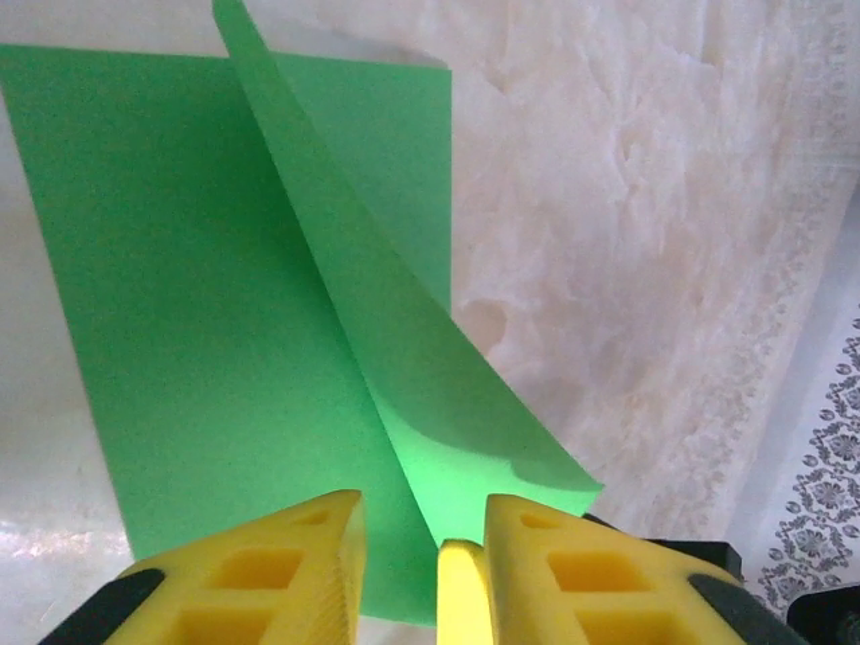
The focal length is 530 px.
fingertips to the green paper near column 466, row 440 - 0.7in
